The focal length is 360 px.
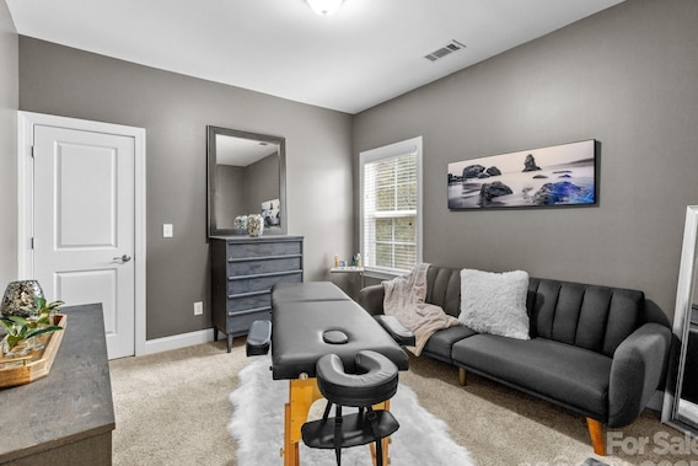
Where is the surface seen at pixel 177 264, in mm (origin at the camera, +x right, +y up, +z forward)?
(-1734, -325, 3538)

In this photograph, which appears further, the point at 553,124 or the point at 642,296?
the point at 553,124

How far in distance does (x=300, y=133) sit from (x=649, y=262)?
3570mm

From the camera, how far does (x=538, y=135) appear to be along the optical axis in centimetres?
296

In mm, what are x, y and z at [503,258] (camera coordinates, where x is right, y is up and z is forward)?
(1373, -234, 3209)

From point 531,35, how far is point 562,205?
1.40m

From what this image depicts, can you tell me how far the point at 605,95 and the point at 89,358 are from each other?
341cm

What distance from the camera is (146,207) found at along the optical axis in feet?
11.0

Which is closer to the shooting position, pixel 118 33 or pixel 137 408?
pixel 137 408

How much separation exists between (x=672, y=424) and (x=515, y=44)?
2.94 m

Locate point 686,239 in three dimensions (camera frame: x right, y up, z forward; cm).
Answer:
(206, -4, 223)

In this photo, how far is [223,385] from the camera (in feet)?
8.88

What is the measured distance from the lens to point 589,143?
104 inches

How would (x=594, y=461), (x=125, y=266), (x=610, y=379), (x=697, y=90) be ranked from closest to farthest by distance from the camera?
1. (x=594, y=461)
2. (x=610, y=379)
3. (x=697, y=90)
4. (x=125, y=266)

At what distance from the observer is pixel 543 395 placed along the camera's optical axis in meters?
2.13

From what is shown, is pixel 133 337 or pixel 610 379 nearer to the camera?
pixel 610 379

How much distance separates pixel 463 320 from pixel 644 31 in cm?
233

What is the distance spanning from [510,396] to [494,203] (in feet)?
5.23

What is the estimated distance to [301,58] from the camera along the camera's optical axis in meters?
3.28

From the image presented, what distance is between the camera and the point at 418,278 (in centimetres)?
351

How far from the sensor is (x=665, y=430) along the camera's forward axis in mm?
2133

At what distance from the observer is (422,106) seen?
13.0 ft

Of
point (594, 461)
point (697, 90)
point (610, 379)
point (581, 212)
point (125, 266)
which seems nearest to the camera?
point (594, 461)
